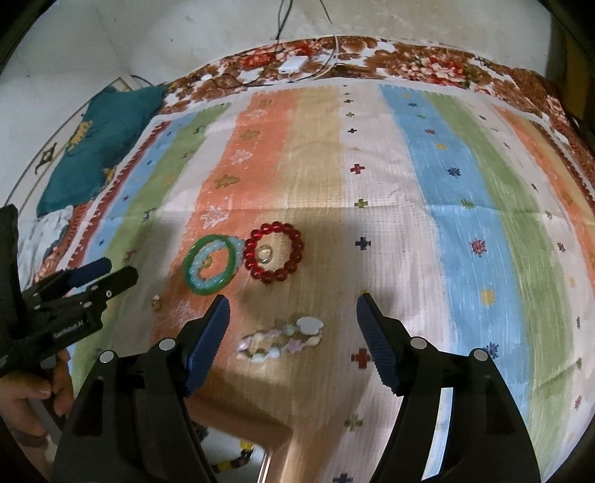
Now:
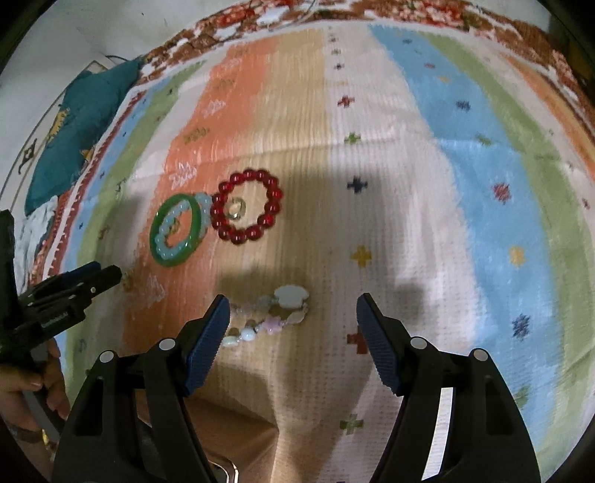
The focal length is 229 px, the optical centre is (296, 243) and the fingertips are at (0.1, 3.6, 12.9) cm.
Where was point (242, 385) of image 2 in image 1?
[264, 394]
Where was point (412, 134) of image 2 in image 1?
[409, 202]
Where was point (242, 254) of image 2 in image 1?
[270, 291]
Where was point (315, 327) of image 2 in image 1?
[327, 348]
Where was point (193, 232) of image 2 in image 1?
[228, 269]
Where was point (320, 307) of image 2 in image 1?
[331, 334]
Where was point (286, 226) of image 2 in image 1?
[306, 272]
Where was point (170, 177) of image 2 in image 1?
[202, 217]
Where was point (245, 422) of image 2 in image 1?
[264, 425]
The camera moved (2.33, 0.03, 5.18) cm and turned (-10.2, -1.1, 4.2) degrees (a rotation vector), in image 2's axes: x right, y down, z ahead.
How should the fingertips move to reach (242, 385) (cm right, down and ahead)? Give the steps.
In image 1: (264, 394)
Lens distortion: too large to triangulate
Estimated depth ≈ 13.9 cm
Right of the camera ≈ -3.9 cm
Down from the camera ≈ 10.3 cm
From the fingertips = (right, down, depth) − fingertips = (-3.9, 10.3, 13.9) − (0.1, 3.6, 12.9) = (-4.0, 6.7, 1.0) cm
Between the fingers? no
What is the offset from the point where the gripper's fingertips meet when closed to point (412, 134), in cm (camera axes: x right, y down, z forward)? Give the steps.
In image 1: (409, 202)
Lens distortion: too large to triangulate
Estimated depth ≈ 17.9 cm
Right of the camera ≈ 11.0 cm
Down from the camera ≈ -10.3 cm
From the fingertips = (right, down, depth) − fingertips = (11.0, -10.3, 17.9) − (0.1, 3.6, 12.9) = (10.9, -13.9, 5.0) cm
Between the fingers? no
